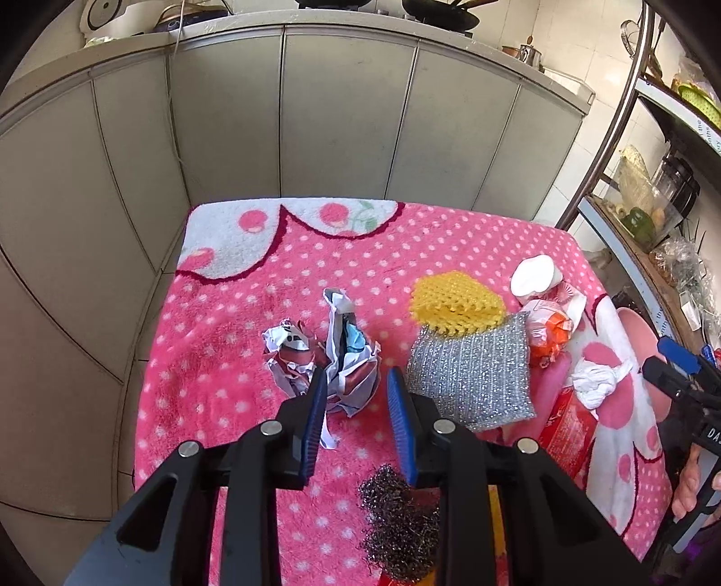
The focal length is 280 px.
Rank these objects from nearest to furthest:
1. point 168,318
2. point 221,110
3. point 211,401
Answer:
point 211,401
point 168,318
point 221,110

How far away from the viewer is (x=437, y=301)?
0.172 m

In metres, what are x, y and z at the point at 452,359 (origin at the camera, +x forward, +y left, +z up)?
(0.158, -0.056, -0.031)

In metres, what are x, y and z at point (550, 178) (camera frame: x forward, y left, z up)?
(0.936, -0.870, 0.584)

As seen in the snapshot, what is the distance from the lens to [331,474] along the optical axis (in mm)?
142

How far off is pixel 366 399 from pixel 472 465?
7.8 centimetres

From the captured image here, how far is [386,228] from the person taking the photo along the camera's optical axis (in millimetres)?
268

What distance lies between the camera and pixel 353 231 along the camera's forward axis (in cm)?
26.1

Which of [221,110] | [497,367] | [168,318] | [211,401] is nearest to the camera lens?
[497,367]

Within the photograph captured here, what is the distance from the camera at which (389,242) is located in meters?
0.262

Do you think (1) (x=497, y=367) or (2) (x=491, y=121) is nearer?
(1) (x=497, y=367)

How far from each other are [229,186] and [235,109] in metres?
0.311

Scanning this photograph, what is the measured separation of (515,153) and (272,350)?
3.828ft

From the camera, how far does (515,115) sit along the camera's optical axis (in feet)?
2.355

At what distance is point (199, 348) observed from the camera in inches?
6.56

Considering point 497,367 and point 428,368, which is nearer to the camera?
point 497,367

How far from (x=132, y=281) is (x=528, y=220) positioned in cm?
161.7

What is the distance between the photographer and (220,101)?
0.615 metres

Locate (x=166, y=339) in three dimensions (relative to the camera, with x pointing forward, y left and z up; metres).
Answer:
(0.166, 0.139, -0.023)

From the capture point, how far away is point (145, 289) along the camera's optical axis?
647 millimetres

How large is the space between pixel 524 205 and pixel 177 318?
137.2cm

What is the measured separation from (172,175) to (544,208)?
5.163 ft

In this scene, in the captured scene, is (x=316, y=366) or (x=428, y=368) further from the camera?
(x=428, y=368)
